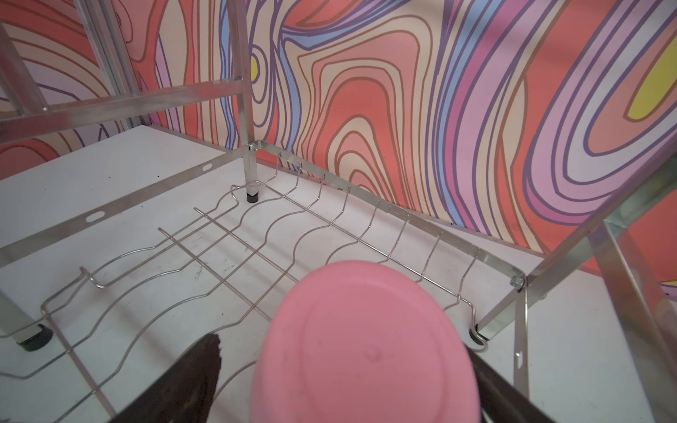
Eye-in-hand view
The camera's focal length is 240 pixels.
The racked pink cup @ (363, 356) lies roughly 3 centimeters from the fingertips.
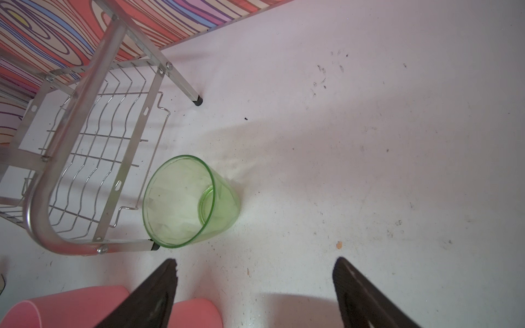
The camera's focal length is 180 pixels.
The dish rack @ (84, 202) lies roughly 41 centimeters from the fingertips.
